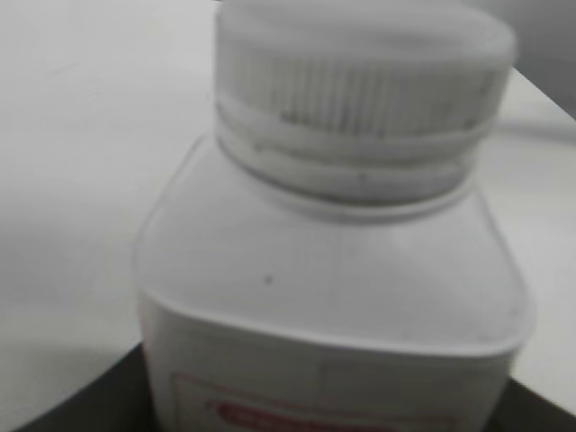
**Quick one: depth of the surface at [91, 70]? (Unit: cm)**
32.6

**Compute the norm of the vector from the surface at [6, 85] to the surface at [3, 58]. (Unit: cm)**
4.9

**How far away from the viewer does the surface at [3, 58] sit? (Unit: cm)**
32.2

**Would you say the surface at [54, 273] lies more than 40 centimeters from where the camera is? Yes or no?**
no

